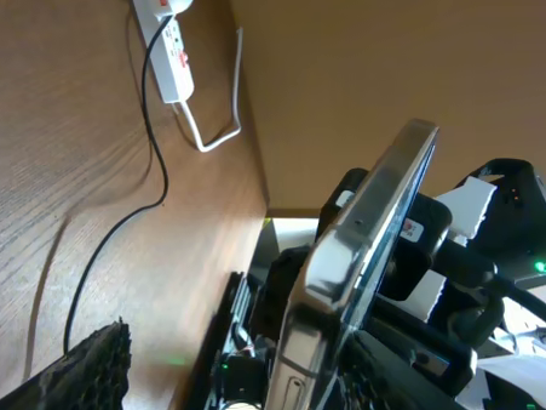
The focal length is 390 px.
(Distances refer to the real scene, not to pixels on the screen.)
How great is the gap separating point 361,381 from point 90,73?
0.366 meters

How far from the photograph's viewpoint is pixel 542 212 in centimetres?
20.0

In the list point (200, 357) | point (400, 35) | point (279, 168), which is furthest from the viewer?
point (279, 168)

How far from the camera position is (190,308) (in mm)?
534

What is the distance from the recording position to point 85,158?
0.343m

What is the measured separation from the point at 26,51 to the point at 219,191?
16.07 inches

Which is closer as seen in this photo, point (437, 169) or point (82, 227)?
point (82, 227)

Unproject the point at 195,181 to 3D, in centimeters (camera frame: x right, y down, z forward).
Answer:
(-11.5, -3.5, 57.6)

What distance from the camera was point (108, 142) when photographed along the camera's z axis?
37.6 centimetres

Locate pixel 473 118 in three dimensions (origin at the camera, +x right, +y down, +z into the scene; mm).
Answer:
(393, -170, 804)

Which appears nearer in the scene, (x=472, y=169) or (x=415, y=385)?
(x=415, y=385)

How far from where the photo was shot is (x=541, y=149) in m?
0.807

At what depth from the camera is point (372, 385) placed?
0.082 m

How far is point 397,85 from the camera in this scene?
0.803 m

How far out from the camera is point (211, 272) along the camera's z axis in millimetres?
614

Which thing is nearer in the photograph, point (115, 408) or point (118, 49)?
point (115, 408)

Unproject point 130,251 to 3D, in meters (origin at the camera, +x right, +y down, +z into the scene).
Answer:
(-0.151, 0.049, 0.402)

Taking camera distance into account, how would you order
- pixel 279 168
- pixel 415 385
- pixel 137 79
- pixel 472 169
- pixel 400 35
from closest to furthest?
pixel 415 385 → pixel 137 79 → pixel 400 35 → pixel 472 169 → pixel 279 168

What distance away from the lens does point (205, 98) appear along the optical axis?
2.072 feet

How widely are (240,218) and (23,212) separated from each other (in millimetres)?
516

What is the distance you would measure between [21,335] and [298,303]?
0.268m

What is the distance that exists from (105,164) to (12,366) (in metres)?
0.192
